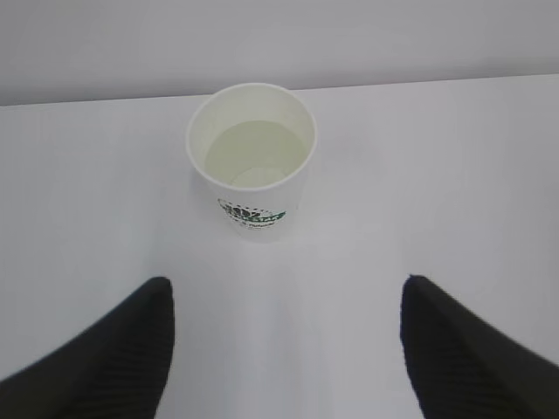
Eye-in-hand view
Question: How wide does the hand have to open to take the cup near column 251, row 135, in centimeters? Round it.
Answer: about 8 cm

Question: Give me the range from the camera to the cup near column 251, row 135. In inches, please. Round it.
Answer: about 13 in

